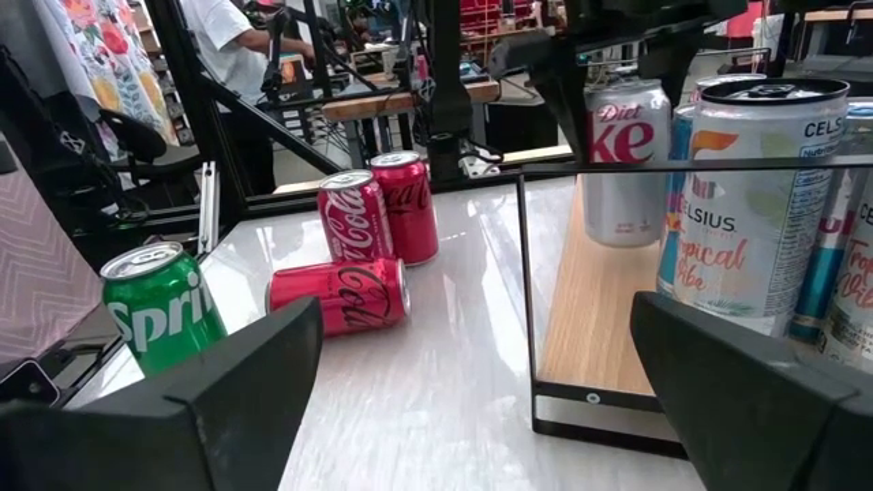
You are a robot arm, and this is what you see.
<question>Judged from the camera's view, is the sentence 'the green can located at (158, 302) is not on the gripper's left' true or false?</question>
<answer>false</answer>
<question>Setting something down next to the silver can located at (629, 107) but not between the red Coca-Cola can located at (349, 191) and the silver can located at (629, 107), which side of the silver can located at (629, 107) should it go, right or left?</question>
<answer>right</answer>
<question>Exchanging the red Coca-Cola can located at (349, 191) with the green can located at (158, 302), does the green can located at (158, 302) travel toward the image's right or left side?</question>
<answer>right</answer>
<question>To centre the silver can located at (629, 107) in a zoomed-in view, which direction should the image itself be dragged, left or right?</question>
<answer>left</answer>
